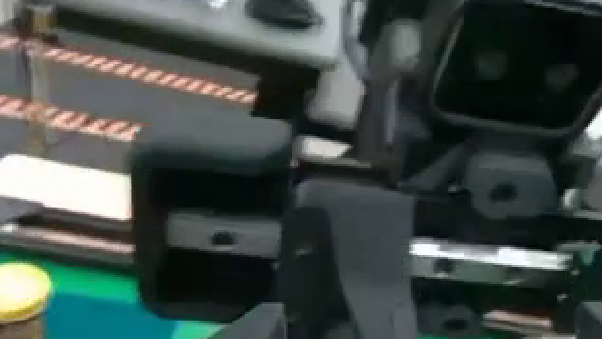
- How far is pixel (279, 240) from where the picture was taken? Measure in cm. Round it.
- 15 cm.
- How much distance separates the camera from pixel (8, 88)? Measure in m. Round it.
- 2.77 m.
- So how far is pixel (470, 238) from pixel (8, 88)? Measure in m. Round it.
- 2.89 m.
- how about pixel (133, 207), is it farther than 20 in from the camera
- No.
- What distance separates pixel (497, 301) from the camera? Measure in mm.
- 179 mm.
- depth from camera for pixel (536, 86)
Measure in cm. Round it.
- 16 cm.
